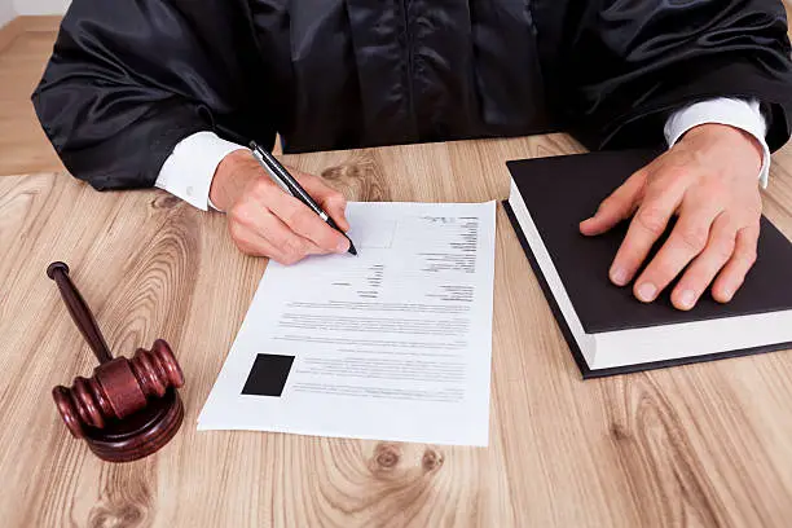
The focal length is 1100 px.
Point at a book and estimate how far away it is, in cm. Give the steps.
Location: (612, 306)
Endpoints: (506, 202), (791, 347)
Span in pixels = √((791 − 506)² + (347 − 202)²) = 320 px
Actual span ≈ 25.0 cm
Distance from the camera = focal length × actual span / span in pixels = 1100 × 25.0 / 320 = 85.9 cm
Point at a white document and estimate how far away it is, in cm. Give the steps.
Location: (372, 334)
Endpoints: (198, 427), (493, 264)
Span in pixels = √((493 − 198)² + (427 − 264)²) = 337 px
Actual span ≈ 27.5 cm
Distance from the camera = focal length × actual span / span in pixels = 1100 × 27.5 / 337 = 89.8 cm
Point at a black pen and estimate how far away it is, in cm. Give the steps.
Location: (293, 187)
Endpoints: (250, 144), (356, 250)
Span in pixels = √((356 − 250)² + (250 − 144)²) = 150 px
Actual span ≈ 13.6 cm
Distance from the camera = focal length × actual span / span in pixels = 1100 × 13.6 / 150 = 99.7 cm
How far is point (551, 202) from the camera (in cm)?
96.6
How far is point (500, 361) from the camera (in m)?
0.871
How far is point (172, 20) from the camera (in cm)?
114.1
